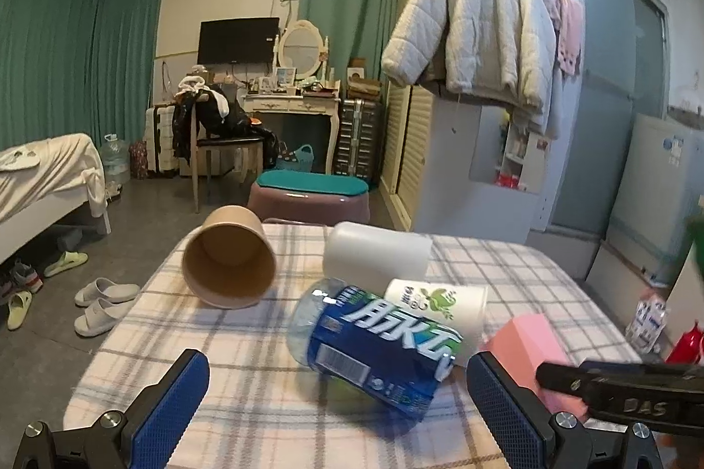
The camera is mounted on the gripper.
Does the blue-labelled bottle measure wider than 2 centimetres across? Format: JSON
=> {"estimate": true}
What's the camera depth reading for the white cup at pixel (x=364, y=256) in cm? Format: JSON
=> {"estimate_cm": 29.7}
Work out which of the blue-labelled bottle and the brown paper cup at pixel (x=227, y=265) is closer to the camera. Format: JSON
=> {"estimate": "blue-labelled bottle"}
